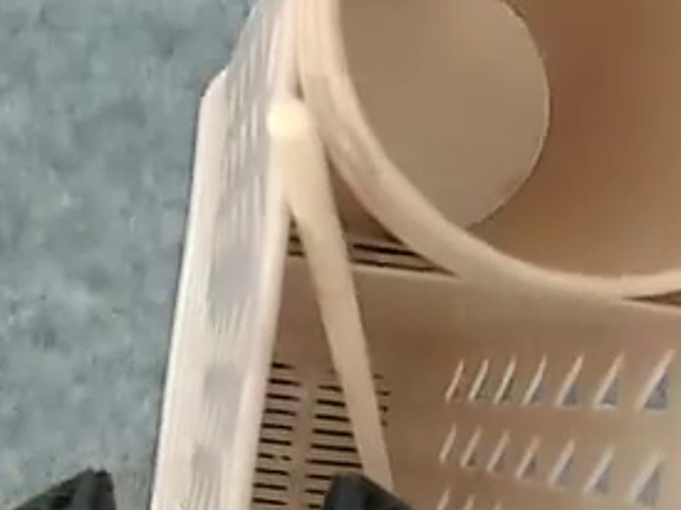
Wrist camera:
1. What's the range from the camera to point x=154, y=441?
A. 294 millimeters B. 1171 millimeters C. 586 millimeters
A
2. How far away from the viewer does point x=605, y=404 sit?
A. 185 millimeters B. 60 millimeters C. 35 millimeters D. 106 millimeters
A
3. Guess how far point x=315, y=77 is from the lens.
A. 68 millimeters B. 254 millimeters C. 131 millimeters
C
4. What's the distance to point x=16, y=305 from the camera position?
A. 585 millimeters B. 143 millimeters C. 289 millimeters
C
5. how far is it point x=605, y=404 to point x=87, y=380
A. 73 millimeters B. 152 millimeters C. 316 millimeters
B
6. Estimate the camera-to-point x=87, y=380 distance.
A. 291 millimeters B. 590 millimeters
A
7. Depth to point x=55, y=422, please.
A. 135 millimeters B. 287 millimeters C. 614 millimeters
B
